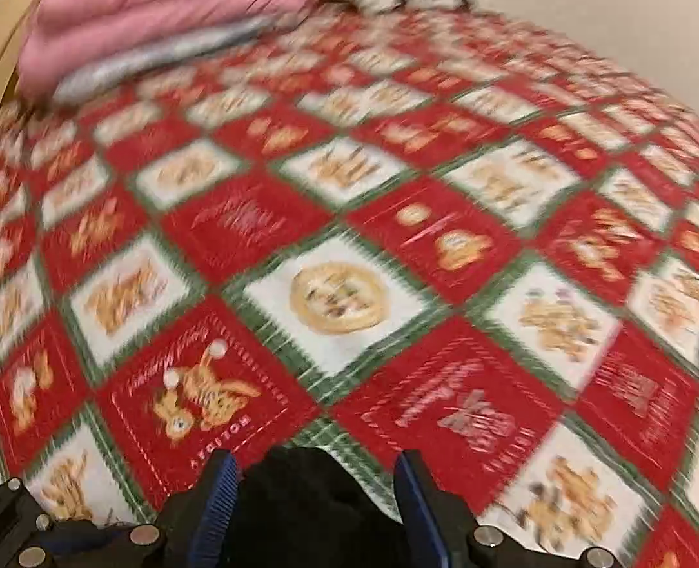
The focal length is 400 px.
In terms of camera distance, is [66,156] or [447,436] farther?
[66,156]

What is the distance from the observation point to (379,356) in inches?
7.19

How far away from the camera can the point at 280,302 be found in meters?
0.204

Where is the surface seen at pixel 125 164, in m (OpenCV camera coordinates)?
(-0.199, -0.118, 0.311)

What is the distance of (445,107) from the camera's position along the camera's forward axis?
0.366 m

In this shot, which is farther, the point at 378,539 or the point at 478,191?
the point at 478,191

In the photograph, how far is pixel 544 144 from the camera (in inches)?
13.10

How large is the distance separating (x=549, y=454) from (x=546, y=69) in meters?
0.647

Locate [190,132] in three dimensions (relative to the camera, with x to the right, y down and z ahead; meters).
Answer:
(-0.145, -0.150, 0.337)

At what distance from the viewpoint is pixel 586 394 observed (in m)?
0.168

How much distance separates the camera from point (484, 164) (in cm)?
29.4

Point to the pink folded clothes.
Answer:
(160, 15)

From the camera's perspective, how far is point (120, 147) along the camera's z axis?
1.102 feet

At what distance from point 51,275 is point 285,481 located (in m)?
0.232

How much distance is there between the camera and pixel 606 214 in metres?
0.268

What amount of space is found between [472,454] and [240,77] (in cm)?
48.2

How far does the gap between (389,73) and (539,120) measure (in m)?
0.183

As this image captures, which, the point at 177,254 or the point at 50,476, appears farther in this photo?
the point at 177,254
